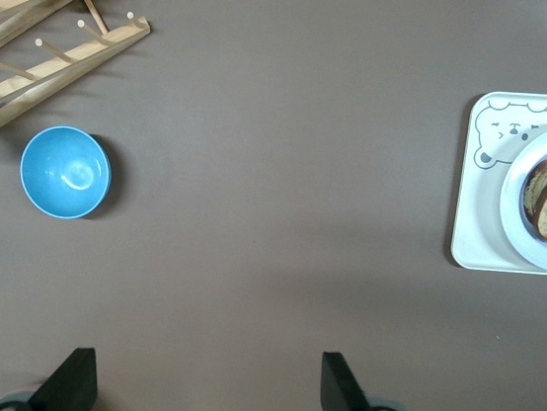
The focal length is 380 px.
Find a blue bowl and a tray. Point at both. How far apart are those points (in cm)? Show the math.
Blue bowl: at (65, 172), depth ≈ 59.8 cm
Tray: at (478, 223), depth ≈ 59.0 cm
Difference across the image ≈ 64.8 cm
Depth difference = 59.8 - 59.0 = 0.8 cm
Total distance = √(difference across the image² + depth difference²) = √(64.8² + 0.8²) = 64.8 cm
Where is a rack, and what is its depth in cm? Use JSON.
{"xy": [49, 72], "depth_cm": 54.2}
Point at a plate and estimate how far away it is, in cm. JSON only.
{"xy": [515, 207], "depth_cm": 57.3}
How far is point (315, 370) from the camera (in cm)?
63.1
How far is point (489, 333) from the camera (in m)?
0.61
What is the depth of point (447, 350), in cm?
61.6
